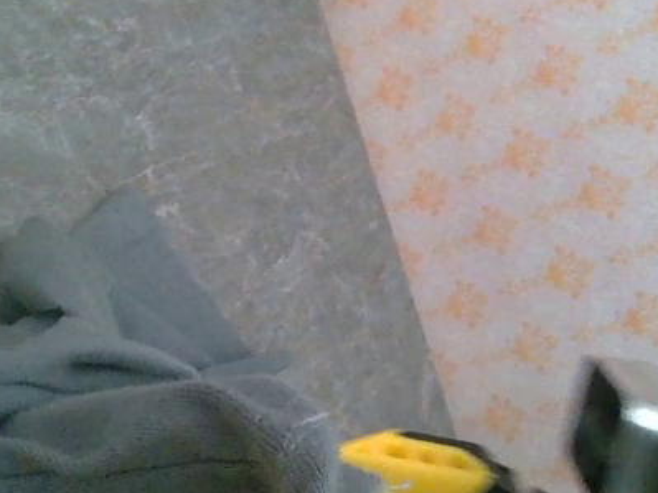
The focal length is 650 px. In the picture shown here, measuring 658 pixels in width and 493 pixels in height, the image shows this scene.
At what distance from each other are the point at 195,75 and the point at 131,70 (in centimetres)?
7.6

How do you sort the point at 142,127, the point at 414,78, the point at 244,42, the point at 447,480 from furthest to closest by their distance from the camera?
1. the point at 414,78
2. the point at 244,42
3. the point at 142,127
4. the point at 447,480

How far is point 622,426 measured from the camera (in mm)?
199

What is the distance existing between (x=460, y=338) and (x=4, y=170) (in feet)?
1.862

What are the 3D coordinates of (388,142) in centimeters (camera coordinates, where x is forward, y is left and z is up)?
(83.5, -7.5, 13.1)

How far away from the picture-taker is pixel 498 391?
0.768m

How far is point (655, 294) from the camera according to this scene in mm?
681

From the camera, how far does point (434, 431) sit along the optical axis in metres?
0.697

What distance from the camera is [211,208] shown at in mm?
515

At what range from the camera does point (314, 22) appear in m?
0.780

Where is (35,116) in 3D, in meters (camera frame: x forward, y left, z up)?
(0.404, 0.186, 0.083)

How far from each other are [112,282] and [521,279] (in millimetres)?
503

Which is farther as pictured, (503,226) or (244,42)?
(503,226)

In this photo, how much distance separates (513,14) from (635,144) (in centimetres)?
20.0

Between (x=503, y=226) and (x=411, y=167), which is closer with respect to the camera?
(x=503, y=226)

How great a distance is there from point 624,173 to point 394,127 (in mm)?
273

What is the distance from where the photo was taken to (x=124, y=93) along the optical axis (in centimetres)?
47.8

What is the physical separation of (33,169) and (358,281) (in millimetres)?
358

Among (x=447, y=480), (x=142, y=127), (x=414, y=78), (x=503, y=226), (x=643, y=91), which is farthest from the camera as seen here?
(x=414, y=78)

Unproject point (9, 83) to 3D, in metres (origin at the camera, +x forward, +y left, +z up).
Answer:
(0.396, 0.199, 0.102)

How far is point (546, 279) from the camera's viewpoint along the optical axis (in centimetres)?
73.7

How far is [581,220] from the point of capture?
71.7 centimetres

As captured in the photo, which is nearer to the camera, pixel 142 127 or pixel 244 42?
pixel 142 127
